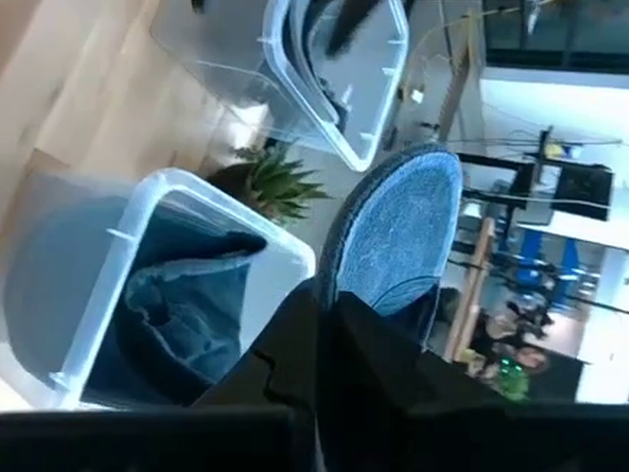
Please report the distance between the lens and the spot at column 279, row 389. About 6.2 cm from the camera.
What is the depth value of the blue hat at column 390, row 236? I'd estimate 13.9 cm.
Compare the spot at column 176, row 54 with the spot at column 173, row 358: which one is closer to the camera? Pretty sure it's the spot at column 173, row 358.
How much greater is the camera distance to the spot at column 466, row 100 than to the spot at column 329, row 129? by 459.7 cm
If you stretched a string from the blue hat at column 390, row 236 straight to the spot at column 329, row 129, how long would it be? 31.6 cm
